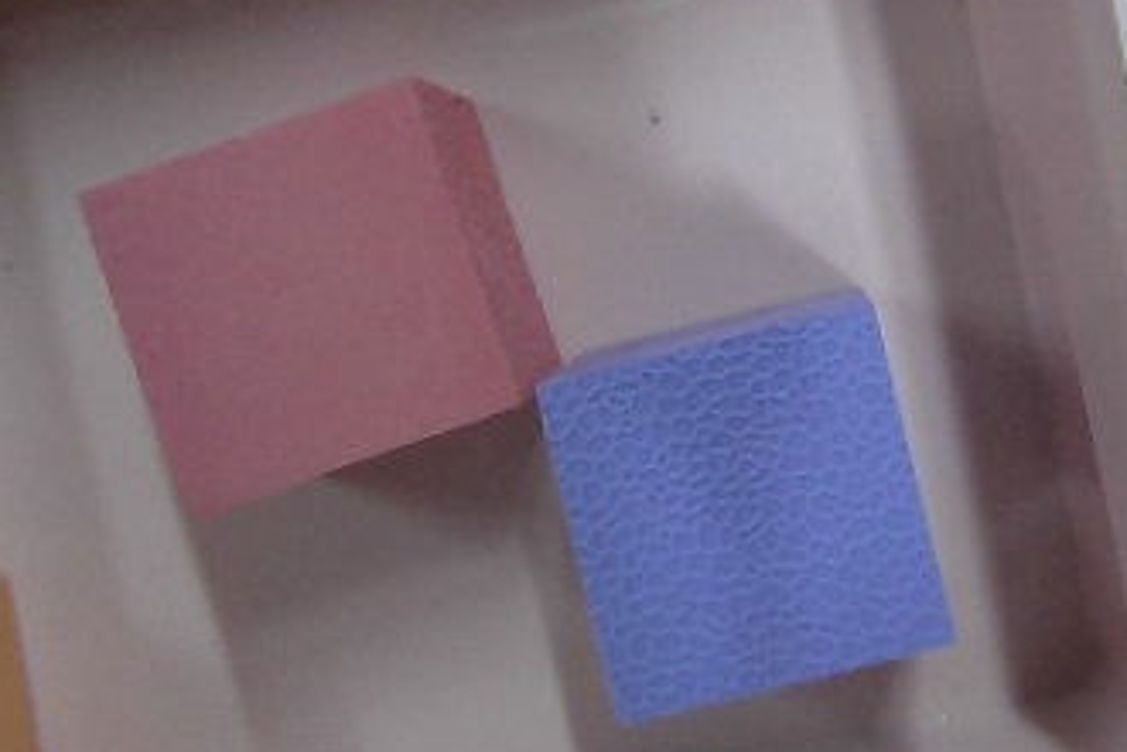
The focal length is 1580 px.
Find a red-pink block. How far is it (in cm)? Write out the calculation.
Position in the image: (326, 299)
Edge pixels: (266, 127), (378, 454)
Span in pixels = √((378 − 266)² + (454 − 127)²) = 346 px
Actual span ≈ 6.0 cm
Depth = focal length × actual span ÷ span in pixels = 1580 × 6.0 ÷ 346 = 27.4 cm
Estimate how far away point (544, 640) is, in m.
0.337
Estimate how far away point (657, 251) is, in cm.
33.5
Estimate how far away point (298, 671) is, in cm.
33.9
